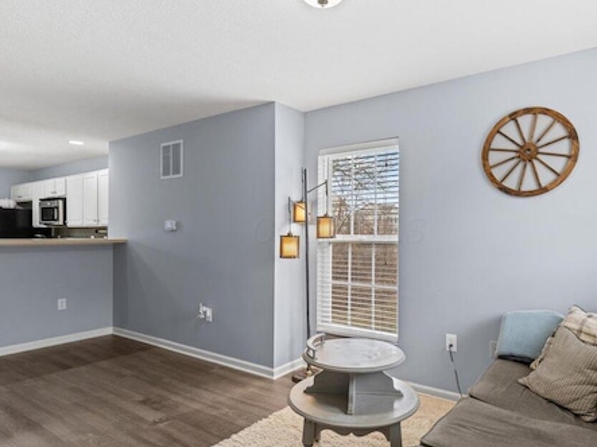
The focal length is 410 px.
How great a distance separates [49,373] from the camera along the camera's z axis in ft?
12.6

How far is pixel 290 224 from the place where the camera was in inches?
149

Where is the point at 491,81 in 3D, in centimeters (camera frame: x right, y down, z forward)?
(136, -100, 280)

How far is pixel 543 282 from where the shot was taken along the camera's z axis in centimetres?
256

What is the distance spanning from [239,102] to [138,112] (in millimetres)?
1062

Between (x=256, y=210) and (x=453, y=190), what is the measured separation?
173cm

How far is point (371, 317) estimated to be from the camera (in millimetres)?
3484

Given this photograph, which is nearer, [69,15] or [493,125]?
[69,15]

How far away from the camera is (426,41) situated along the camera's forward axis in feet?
8.00

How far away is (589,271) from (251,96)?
2841 millimetres

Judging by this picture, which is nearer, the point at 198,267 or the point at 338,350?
the point at 338,350

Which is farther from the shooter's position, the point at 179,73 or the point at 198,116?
the point at 198,116

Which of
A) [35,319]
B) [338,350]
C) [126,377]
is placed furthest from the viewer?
[35,319]

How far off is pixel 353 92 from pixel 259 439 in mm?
2620

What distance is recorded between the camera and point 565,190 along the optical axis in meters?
2.49

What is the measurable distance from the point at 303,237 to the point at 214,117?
4.96 ft

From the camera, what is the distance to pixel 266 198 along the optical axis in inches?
146

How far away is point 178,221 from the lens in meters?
4.51

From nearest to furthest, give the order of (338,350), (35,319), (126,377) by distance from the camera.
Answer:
(338,350) → (126,377) → (35,319)

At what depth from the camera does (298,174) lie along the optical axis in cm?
387

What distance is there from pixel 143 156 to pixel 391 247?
315cm

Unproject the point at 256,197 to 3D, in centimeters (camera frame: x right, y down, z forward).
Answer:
(-36, -24, 377)

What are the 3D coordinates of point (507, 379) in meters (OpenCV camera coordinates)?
(1.08, 0.81, 2.02)
